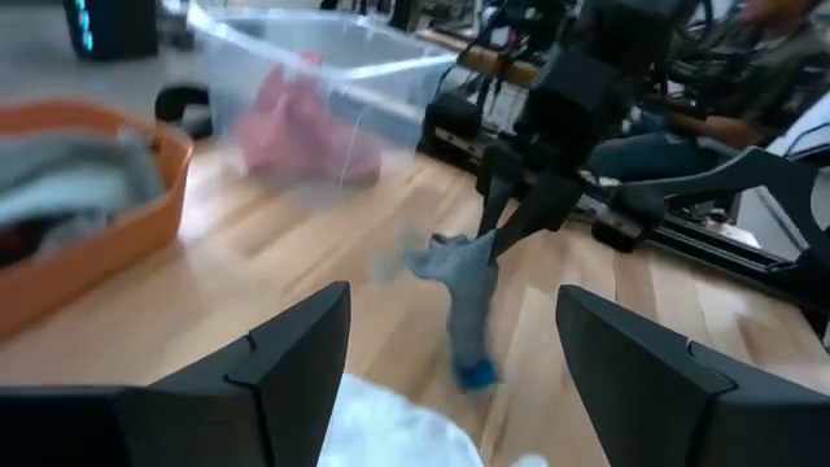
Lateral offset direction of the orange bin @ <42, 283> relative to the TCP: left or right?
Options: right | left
left
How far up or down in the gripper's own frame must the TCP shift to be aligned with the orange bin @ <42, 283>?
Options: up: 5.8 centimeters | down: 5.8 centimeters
down: 5.8 centimeters
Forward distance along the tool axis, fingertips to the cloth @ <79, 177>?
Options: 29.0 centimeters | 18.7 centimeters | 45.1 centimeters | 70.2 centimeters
18.7 centimeters
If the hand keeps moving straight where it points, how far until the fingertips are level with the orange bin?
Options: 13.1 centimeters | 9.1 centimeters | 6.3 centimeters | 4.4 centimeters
13.1 centimeters
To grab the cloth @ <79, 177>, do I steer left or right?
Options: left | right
left
